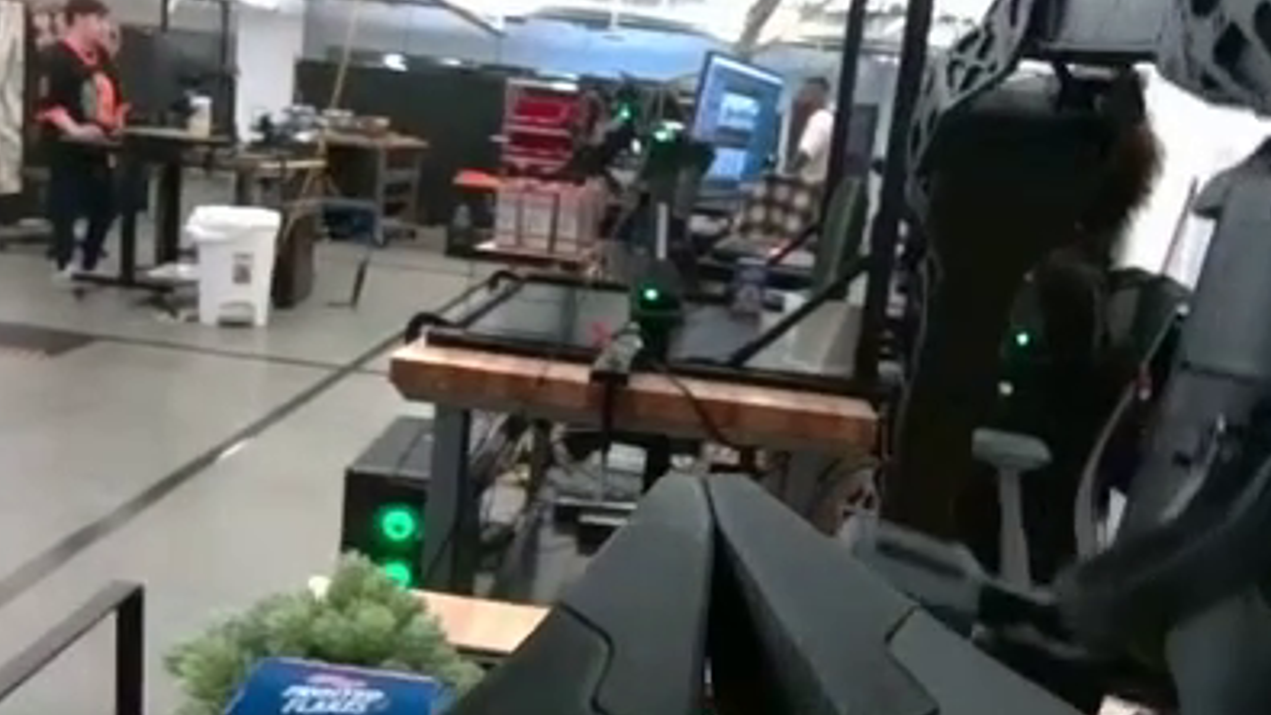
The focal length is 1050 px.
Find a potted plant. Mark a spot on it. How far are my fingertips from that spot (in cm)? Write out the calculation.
Where the fingertips would meet: pixel (715, 525), depth ≈ 11.0 cm
Potted plant: pixel (365, 626), depth ≈ 48.0 cm
Forward = object depth − fingertip depth = 48.0 − 11.0 = 37.0 cm
Right of the fingertips ≈ -12.7 cm
Down from the fingertips ≈ 11.1 cm
Straight-line distance = √(forward² + right² + down²) = √(37.0² + (-12.7)² + 11.1²) = 40.7 cm
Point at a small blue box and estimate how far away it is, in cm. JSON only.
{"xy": [313, 694], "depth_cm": 35.1}
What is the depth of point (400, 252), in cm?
549.5
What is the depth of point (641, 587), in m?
0.077
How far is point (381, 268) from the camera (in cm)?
552.0
